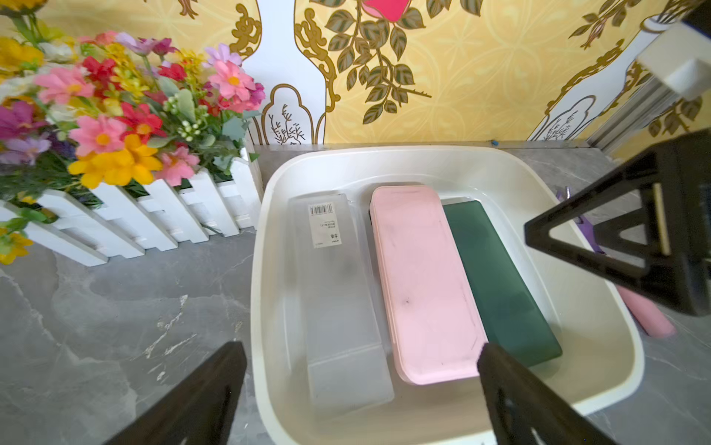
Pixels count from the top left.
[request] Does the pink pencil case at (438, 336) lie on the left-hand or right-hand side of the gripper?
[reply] Right.
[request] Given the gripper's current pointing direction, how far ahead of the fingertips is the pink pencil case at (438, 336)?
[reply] 9.7cm.
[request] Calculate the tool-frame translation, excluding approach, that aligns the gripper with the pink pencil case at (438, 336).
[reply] 7.5cm right and 11.1cm down.
